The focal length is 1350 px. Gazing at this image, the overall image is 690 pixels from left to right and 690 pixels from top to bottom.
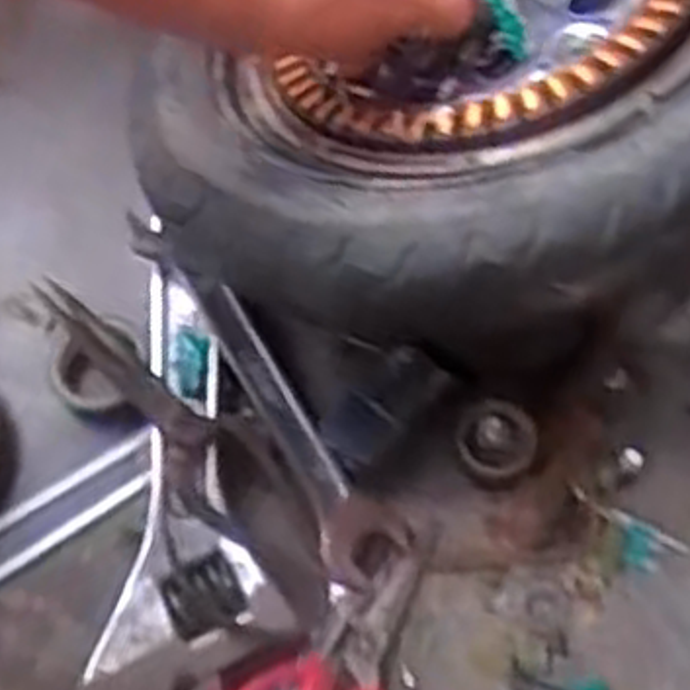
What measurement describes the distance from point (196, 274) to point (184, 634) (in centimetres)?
16.9

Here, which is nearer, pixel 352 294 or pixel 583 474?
pixel 352 294

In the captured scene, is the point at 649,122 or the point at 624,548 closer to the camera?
the point at 649,122

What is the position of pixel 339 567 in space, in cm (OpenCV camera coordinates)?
(-0.2, 9.9, 61.9)

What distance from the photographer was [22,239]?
2.336 feet

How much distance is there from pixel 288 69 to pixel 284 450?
17.7cm

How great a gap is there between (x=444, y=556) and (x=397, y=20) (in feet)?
0.822

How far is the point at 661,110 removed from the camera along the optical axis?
522 mm

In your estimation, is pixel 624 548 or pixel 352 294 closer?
pixel 352 294

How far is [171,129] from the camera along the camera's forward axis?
60.2cm

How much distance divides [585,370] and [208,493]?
18.8 centimetres

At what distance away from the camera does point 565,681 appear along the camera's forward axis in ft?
2.001

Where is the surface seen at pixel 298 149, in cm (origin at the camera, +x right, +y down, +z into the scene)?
(-2.0, -8.5, 58.2)

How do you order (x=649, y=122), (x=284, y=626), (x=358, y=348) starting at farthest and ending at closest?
1. (x=358, y=348)
2. (x=284, y=626)
3. (x=649, y=122)

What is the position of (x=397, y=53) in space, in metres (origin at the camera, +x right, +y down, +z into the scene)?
(0.021, -0.119, 0.544)

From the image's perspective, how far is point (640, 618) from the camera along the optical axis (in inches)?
24.57

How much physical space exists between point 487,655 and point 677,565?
96 millimetres

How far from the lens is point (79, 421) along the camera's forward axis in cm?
66.6

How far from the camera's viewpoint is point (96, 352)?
0.647 meters

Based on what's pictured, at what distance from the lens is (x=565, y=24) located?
58.4cm

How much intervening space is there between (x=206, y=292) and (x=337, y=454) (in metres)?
0.105

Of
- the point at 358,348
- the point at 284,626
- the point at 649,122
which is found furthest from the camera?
the point at 358,348

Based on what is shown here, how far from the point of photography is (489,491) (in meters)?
0.641
